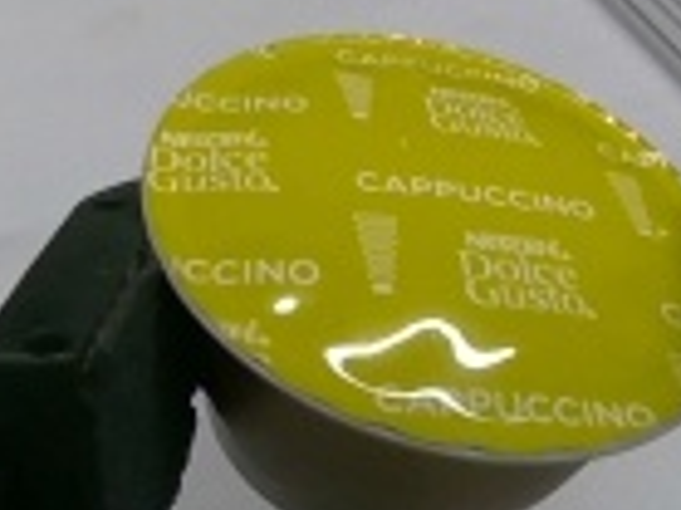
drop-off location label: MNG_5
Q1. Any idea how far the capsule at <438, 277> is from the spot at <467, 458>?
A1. Around 16 mm

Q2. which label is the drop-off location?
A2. The drop-off location is MNG_5.

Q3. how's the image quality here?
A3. It's soft and low-res, with bright glare on the shiny surface.

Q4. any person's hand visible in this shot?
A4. No, no hand visible.

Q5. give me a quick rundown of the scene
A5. A coffee pod with a shiny yellow-green printed lid fills most of the view, with a dark, blocky part right against its left side. The surface behind them is plain and pale, with some dark parallel lines in the top right corner.

